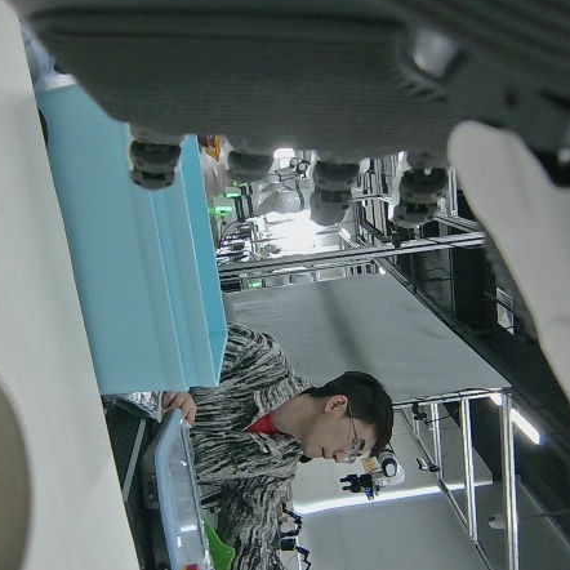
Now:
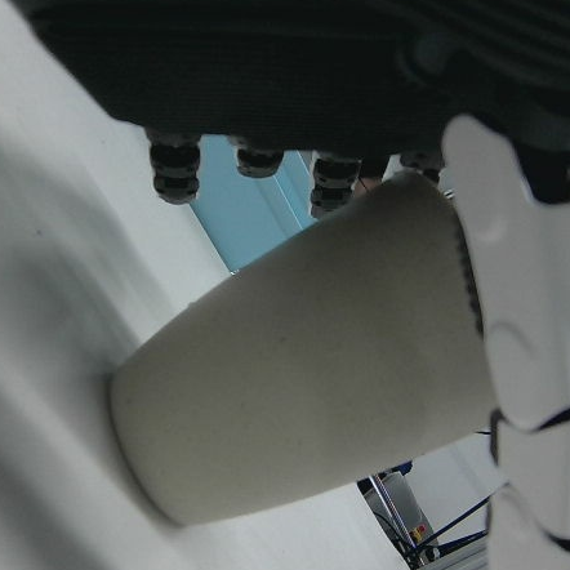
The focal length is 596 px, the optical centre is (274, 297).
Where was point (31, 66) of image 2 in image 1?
out of view
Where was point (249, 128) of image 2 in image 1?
on the gripper
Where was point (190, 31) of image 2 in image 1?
on the gripper
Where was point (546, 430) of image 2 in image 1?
on the gripper
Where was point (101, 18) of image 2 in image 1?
on the gripper
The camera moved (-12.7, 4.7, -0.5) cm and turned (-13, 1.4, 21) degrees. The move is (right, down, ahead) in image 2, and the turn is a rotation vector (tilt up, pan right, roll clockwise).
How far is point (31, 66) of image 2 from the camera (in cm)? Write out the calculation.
Match in image 1: out of view, so can't triangulate
Depth ~ 28.2 cm
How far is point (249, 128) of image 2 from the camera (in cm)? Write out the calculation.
Match in image 1: it moves with the camera, so can't triangulate
Depth ~ 9.3 cm
